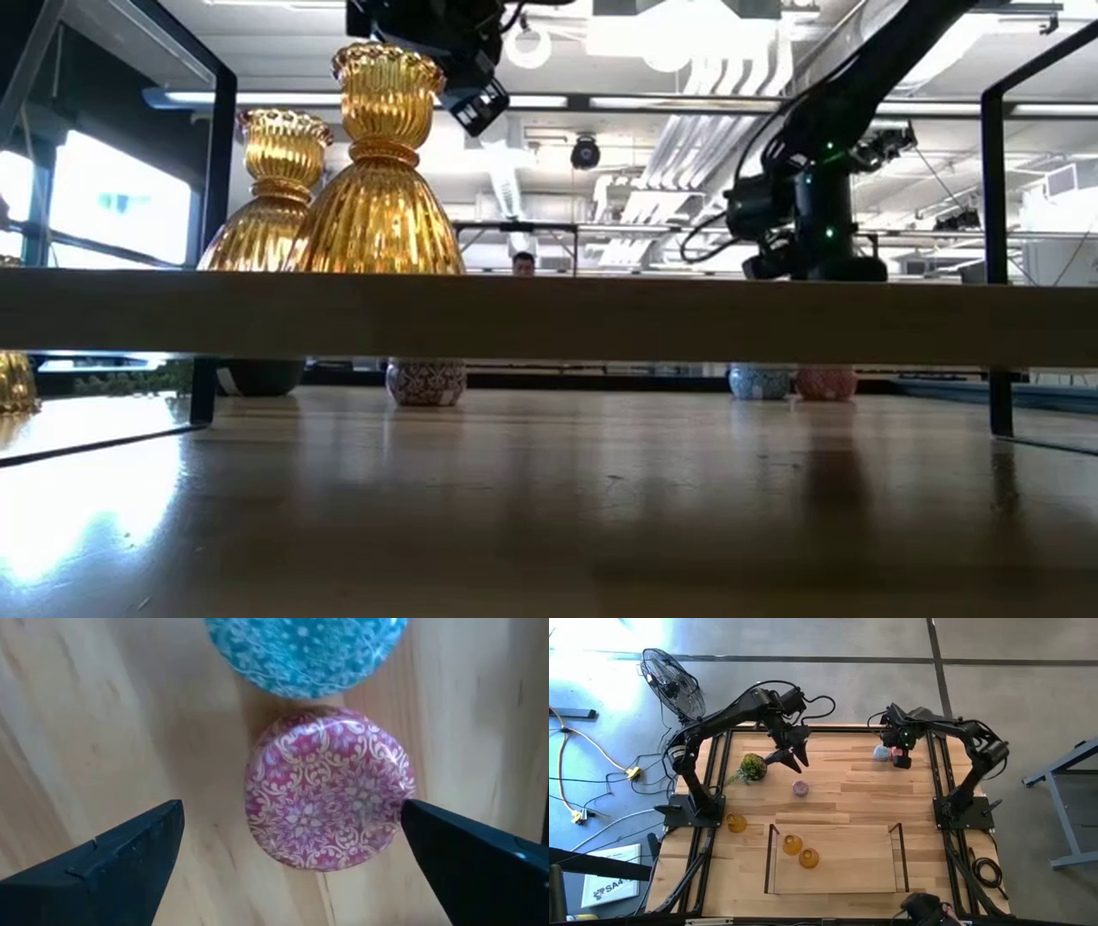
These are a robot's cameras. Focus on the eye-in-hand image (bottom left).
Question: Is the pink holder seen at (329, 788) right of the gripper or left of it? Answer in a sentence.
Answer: To bring the tool in line with the pink holder seen at (329, 788), nudge it right.

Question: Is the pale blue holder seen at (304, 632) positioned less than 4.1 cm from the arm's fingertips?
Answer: No.

